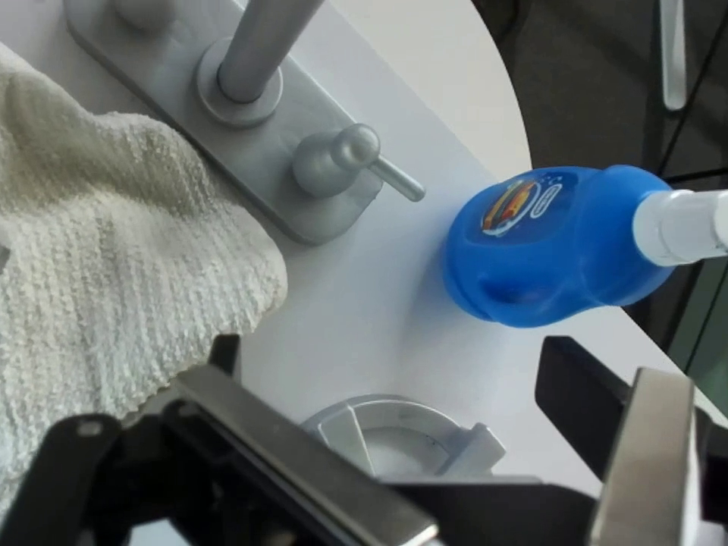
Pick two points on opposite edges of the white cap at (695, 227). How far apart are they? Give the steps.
Real size ≈ 2.1 cm
Opposite edges: (695, 191), (696, 260)
Size in pixels = √((696 − 695)² + (260 − 191)²) = 69 px
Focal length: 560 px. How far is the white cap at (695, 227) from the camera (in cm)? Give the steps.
Depth = focal length × real size ÷ size in pixels = 560 × 2.1 ÷ 69 = 17.0 cm
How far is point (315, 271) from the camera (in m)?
0.264
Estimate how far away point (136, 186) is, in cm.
23.7
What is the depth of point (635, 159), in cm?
175.0
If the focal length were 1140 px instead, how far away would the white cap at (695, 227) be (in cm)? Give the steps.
Depth = focal length × real size ÷ size in pixels = 1140 × 2.1 ÷ 69 = 34.7 cm
